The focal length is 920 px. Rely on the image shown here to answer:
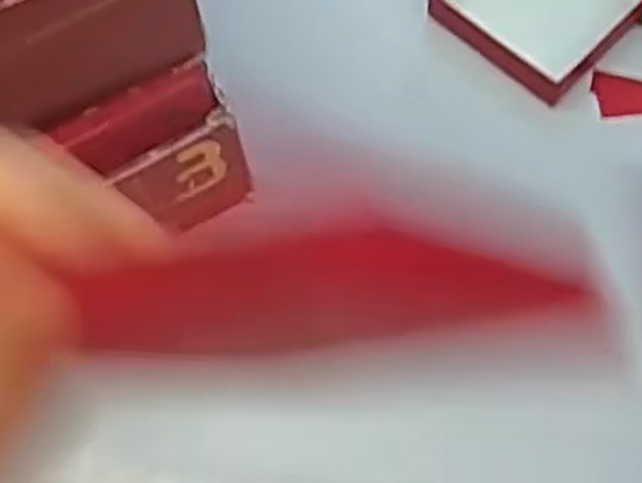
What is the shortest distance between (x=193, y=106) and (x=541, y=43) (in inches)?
7.55

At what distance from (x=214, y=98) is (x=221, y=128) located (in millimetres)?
14

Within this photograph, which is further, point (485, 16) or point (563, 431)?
point (485, 16)

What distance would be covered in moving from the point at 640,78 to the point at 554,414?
0.199m

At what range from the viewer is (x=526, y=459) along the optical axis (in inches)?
16.05

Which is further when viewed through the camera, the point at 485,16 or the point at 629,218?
the point at 485,16

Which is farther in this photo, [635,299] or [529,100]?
[529,100]

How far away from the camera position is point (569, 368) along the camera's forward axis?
42.0cm

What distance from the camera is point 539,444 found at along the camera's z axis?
40.9 centimetres

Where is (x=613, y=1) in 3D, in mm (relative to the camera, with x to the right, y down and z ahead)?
(156, -127, 489)

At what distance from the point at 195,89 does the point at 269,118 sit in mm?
94

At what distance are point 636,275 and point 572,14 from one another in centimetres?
14.7

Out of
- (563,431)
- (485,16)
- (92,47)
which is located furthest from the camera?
(485,16)

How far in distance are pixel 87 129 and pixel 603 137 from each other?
25.5 cm

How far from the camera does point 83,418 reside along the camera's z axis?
431mm

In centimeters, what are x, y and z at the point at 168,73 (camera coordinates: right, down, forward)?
(-6.4, -7.0, 40.5)

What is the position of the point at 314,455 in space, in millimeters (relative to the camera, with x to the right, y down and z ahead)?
(-3, 98, 417)

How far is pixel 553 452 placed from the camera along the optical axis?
0.408 meters

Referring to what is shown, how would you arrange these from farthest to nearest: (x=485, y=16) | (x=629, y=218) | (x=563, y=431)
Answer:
(x=485, y=16), (x=629, y=218), (x=563, y=431)

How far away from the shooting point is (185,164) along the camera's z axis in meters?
0.435

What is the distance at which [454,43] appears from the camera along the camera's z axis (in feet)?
1.676

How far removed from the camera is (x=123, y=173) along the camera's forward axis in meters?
0.412

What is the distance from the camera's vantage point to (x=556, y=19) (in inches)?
19.39
